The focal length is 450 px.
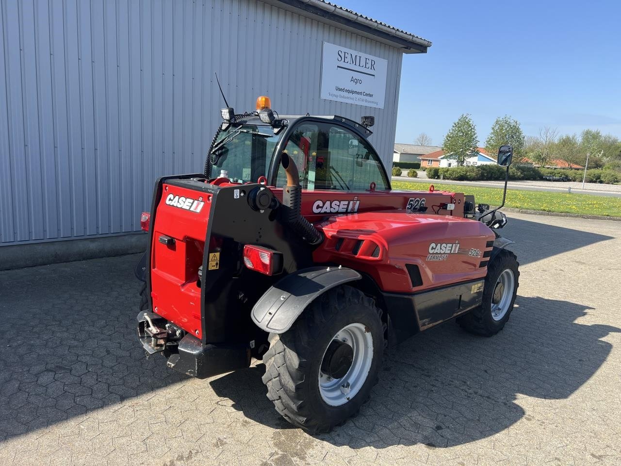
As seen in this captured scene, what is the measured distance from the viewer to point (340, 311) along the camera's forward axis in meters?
2.95

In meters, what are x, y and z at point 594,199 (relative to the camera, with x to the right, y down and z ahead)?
(15.82, -1.85, 24.84)

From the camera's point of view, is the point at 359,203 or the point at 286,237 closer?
the point at 286,237

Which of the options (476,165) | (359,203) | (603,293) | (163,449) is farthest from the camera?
(476,165)

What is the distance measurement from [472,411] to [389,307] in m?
0.99

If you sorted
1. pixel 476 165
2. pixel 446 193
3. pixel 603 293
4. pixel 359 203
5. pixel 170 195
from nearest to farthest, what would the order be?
1. pixel 170 195
2. pixel 359 203
3. pixel 446 193
4. pixel 603 293
5. pixel 476 165

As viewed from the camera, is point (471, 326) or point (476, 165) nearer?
point (471, 326)

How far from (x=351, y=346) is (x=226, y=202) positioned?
54.4 inches

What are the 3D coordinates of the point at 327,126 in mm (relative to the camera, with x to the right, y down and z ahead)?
(150, -927, 3875)

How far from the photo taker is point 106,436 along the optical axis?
2.88m

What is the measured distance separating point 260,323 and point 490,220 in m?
3.81

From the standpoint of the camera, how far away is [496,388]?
3752 mm

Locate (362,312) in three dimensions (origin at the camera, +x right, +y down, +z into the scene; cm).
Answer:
(36, 55, 309)

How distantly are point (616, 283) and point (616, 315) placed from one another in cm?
205

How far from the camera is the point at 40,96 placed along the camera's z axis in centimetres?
616

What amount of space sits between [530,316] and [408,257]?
3.09m

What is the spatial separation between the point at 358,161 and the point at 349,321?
5.73 ft

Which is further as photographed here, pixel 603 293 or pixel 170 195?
pixel 603 293

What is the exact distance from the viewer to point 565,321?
17.9 feet

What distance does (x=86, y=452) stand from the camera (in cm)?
272

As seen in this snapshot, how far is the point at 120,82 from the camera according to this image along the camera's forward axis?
6.84 meters

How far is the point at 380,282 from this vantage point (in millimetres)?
3402

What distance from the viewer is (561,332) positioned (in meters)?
5.07
